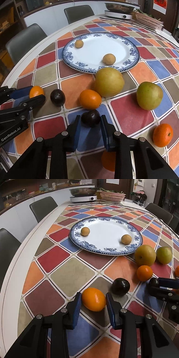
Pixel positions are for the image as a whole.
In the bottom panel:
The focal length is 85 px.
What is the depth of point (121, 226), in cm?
25.8
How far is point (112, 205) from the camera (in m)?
0.48
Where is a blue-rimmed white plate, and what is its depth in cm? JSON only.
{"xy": [105, 220], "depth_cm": 27.6}
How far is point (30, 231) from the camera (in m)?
0.76
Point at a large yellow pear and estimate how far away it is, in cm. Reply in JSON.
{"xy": [144, 255], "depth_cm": 14.0}
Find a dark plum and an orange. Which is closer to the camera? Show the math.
Dark plum: pixel (153, 282), depth ≈ 12.8 cm
Orange: pixel (94, 299), depth ≈ 10.4 cm
Comparison: 10.4 < 12.8
Closer to the camera: orange
